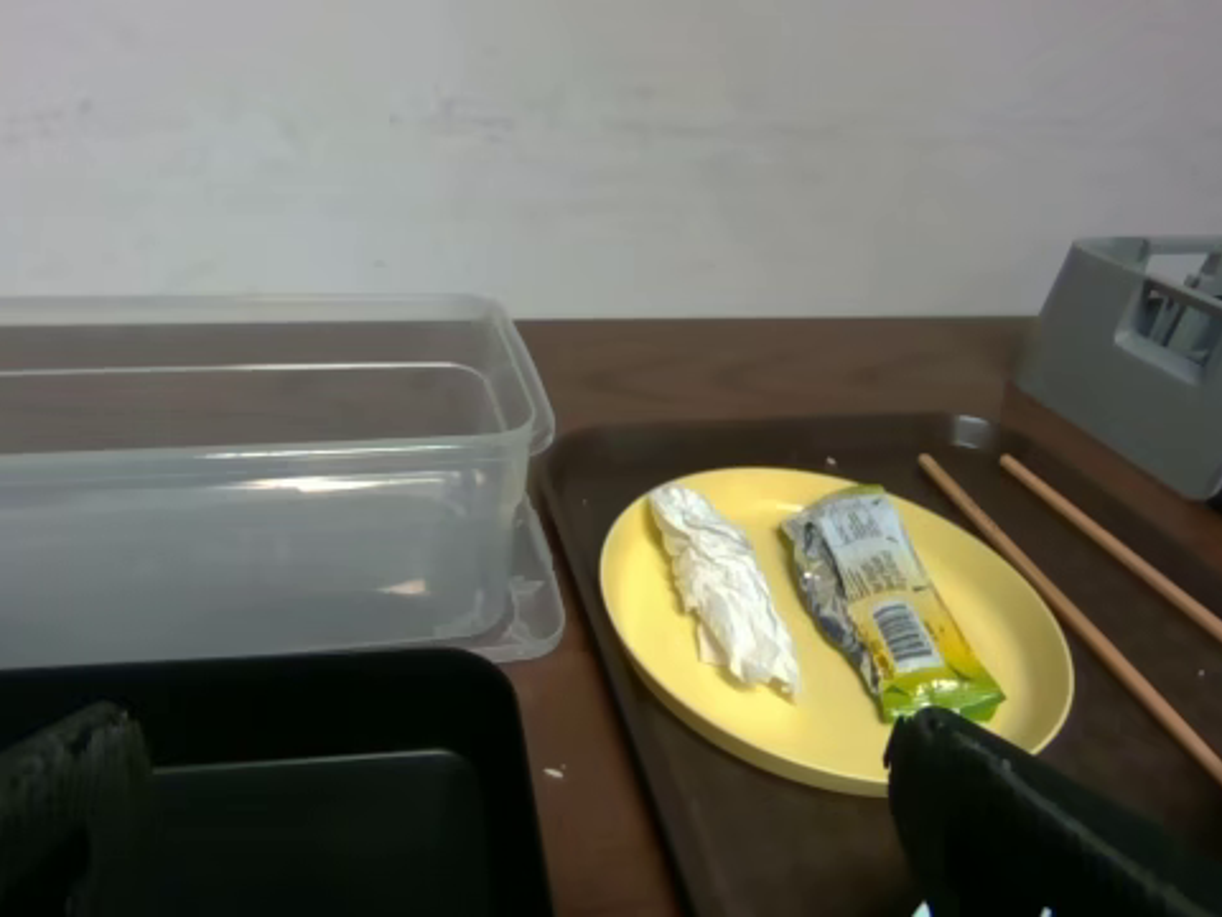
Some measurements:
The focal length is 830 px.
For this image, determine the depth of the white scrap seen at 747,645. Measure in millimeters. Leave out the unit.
315
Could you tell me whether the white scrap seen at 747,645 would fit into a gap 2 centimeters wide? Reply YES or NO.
NO.
